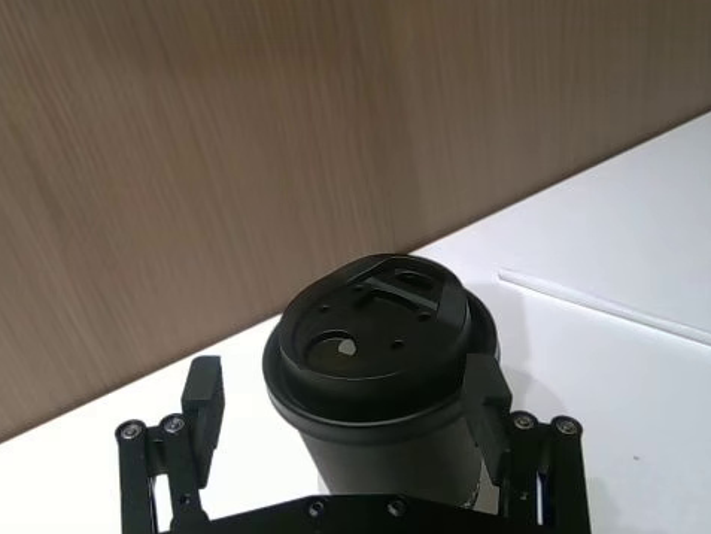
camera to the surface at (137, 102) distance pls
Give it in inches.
12.7 in.
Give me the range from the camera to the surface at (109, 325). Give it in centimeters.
36.5 cm.
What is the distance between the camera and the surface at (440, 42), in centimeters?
40.5 cm.
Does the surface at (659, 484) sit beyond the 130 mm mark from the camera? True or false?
True.
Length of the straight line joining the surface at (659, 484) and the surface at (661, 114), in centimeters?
39.0 cm.
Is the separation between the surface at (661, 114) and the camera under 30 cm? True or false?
False.
